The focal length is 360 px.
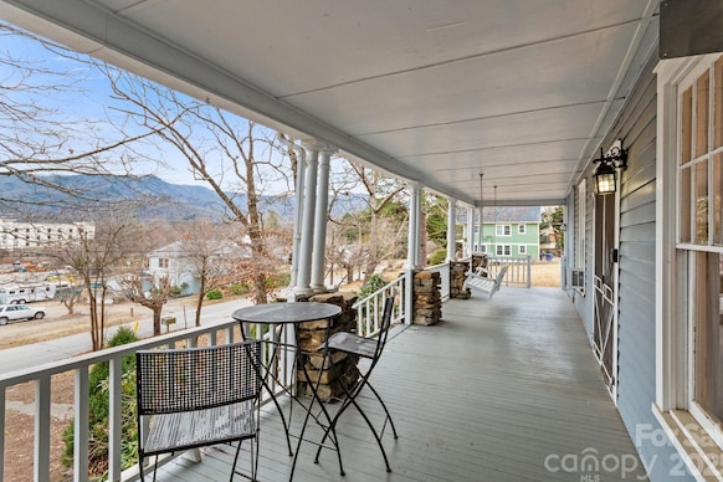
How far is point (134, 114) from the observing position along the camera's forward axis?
554cm

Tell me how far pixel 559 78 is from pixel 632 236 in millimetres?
1238

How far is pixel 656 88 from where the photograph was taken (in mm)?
1992

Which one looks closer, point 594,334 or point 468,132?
point 468,132

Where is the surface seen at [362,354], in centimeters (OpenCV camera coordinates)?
(1, 76, 243)

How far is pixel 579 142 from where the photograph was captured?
412 cm

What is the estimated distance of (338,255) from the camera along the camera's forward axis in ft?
31.0

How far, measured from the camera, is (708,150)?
1447 mm

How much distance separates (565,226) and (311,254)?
7908mm

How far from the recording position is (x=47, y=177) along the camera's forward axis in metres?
4.22

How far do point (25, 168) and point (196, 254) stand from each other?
2.67 meters

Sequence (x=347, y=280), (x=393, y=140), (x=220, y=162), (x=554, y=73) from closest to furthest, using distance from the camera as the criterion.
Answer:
1. (x=554, y=73)
2. (x=393, y=140)
3. (x=220, y=162)
4. (x=347, y=280)

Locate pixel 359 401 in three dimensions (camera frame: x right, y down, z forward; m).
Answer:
(-0.01, 1.42, 3.20)

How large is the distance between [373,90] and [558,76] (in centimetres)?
128

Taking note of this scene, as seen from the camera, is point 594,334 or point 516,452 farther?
point 594,334

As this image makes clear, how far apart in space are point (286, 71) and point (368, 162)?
2.12 meters

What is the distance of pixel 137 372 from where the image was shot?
1.79 meters

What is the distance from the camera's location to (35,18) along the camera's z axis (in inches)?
60.5

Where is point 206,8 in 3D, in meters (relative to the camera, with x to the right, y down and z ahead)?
(-0.75, -1.13, 1.71)

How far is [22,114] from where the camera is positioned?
13.0 feet

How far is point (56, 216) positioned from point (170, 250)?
1.69 m

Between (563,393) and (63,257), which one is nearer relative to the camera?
(563,393)

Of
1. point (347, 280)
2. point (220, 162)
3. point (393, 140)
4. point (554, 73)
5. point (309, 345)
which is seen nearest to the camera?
point (554, 73)
